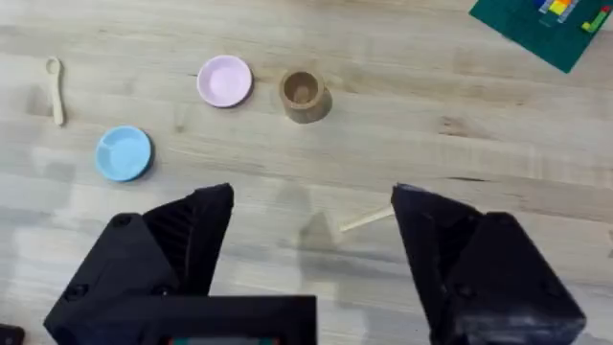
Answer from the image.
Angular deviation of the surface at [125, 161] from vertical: 87°
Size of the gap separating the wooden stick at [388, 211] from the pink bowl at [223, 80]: 223 mm
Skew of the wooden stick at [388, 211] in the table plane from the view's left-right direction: 19°
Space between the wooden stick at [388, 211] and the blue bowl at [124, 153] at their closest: 277 mm
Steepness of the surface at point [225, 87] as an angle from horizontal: 3°
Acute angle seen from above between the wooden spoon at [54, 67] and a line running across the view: 79°
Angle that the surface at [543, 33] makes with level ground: 4°
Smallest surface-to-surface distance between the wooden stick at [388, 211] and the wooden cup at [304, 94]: 141 mm
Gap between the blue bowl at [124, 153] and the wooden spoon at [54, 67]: 72 mm
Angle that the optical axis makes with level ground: 80°
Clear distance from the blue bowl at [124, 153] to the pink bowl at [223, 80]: 93 mm
